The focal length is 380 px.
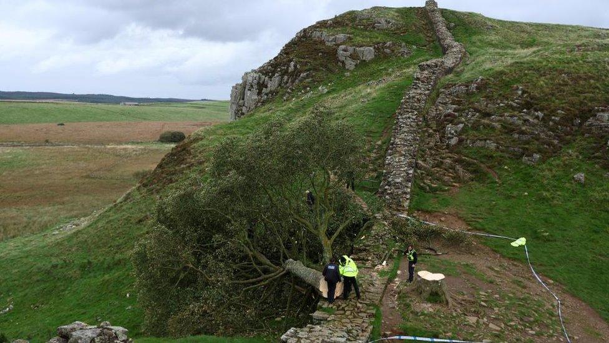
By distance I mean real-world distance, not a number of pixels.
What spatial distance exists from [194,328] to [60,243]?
29709 mm

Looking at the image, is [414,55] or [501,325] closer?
[501,325]

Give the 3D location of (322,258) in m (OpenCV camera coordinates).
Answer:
(0.95, 4.65, 20.53)

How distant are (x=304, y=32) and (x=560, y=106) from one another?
5119cm

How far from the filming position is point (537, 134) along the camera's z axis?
31969 mm

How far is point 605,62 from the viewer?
38.4 meters

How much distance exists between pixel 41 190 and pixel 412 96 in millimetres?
58668

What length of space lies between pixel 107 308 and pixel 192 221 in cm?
1383

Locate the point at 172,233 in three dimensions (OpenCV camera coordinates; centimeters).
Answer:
(-634, 297, 1841)

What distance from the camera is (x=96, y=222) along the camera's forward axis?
41.1 metres

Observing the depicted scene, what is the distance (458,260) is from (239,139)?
14.1m

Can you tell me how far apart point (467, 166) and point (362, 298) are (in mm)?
19496

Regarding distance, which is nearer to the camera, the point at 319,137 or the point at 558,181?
the point at 319,137

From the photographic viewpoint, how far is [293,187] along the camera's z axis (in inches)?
1156

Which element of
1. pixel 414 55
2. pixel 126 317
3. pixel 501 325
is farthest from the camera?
pixel 414 55

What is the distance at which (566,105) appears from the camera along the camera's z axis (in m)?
33.6

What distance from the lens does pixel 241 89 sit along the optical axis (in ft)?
235

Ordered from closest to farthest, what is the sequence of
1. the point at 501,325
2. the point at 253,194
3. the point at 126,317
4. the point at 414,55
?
the point at 501,325 → the point at 253,194 → the point at 126,317 → the point at 414,55

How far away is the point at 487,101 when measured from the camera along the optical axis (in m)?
36.8

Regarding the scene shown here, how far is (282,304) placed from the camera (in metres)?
19.7

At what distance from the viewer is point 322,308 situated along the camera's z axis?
1589 centimetres

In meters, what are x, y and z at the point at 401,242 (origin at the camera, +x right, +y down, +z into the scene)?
(5.63, 4.12, 22.20)

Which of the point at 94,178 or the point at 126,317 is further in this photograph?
the point at 94,178
